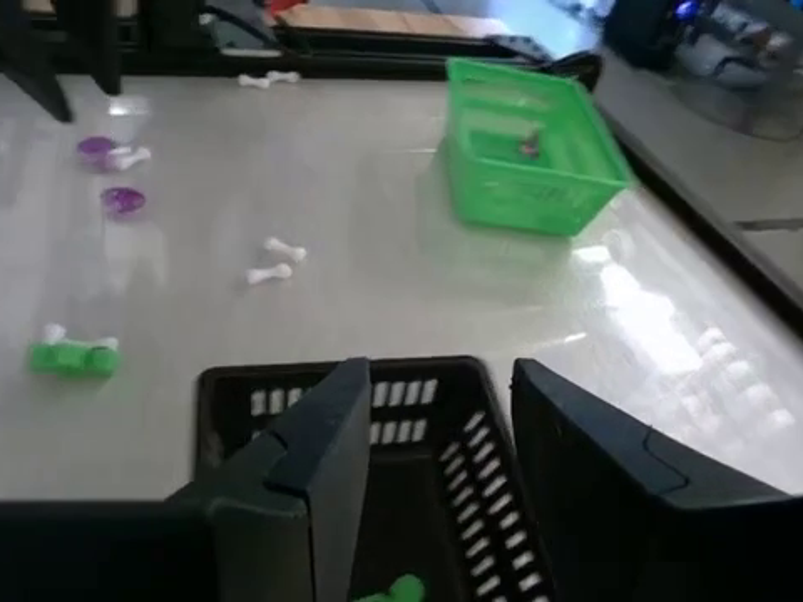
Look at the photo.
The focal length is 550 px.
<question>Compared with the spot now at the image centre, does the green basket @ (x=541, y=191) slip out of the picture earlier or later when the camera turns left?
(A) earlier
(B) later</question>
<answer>A</answer>
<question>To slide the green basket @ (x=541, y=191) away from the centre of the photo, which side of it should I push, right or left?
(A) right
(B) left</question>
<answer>B</answer>
